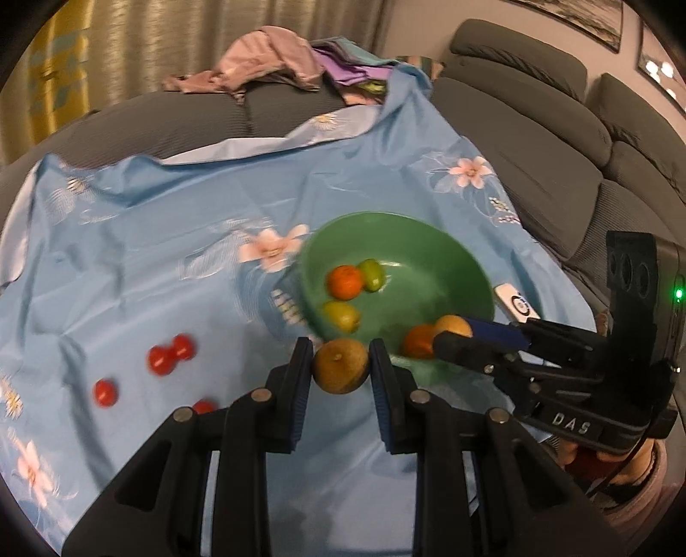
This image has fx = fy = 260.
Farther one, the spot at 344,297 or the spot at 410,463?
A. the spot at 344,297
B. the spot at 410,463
A.
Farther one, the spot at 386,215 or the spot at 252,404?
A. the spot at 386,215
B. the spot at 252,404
A.
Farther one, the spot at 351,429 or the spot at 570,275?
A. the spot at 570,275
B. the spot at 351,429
A.
